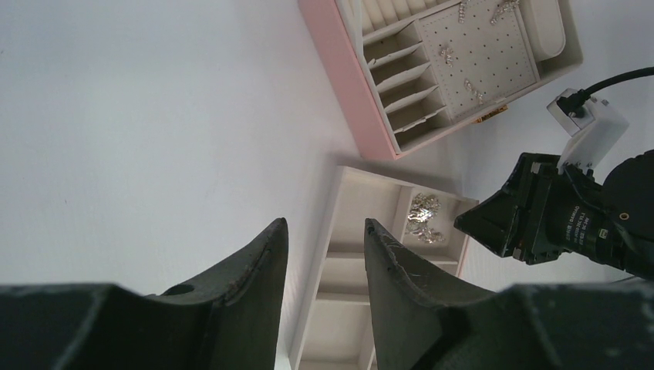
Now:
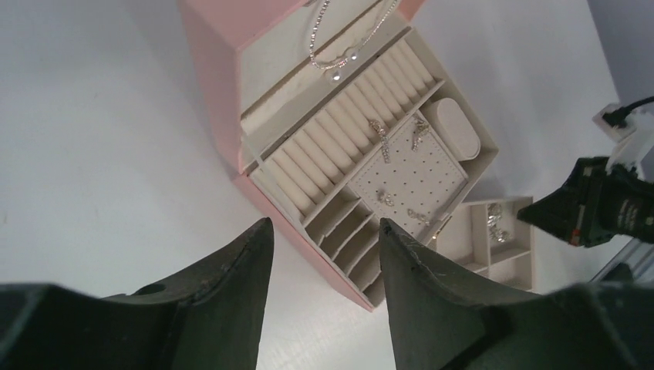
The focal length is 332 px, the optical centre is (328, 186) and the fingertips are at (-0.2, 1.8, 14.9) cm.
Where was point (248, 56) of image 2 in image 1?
out of view
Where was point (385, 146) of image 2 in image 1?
[464, 5]
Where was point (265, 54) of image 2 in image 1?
out of view
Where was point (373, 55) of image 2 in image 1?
out of view
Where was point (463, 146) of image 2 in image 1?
[546, 38]
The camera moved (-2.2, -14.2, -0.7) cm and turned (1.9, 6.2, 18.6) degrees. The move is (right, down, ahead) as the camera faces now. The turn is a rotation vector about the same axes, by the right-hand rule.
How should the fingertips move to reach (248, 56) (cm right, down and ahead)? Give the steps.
Same point in image 1: out of view, so can't triangulate
Estimated depth ≈ 15.8 cm
Right of the camera = (x - centre x) · depth / focal length = (248 - 328) · 15.8 / 332 = -3.8 cm
Down from the camera = (y - centre y) · depth / focal length = (56 - 186) · 15.8 / 332 = -6.2 cm
Offset = (right, down, depth) - fingertips = (-3.8, -6.2, 15.8) - (-0.2, 1.8, 14.9) = (-3.6, -8.0, 0.9) cm
Between the fingers? no
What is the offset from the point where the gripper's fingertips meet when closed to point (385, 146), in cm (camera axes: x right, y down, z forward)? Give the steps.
Same point in image 1: (464, 5)
Lens distortion: small
Corrected for the turn = (464, 5) rotated by (-1.9, -6.2, -18.6) degrees = (363, -3)
Shift in y = -3 - 146 = -149 px
Pixels from centre = -3 - 186 = -189 px
Depth = (focal length · move down - pixels from centre · move ahead) / shift = (332 · (-14.2) - (-189) · (-0.7)) / (-149) = (-4714.4 - 132.3) / (-149) = -4846.7 / (-149) = 32.5 cm
Right of the camera = (x - centre x) · depth / focal length = (385 - 328) · 32.5 / 332 = 5.6 cm
Down from the camera = (y - centre y) · depth / focal length = (146 - 186) · 32.5 / 332 = -3.9 cm
Offset = (right, down, depth) - fingertips = (5.6, -3.9, 32.5) - (-0.2, 1.8, 14.9) = (5.8, -5.7, 17.6) cm
Between the fingers? no
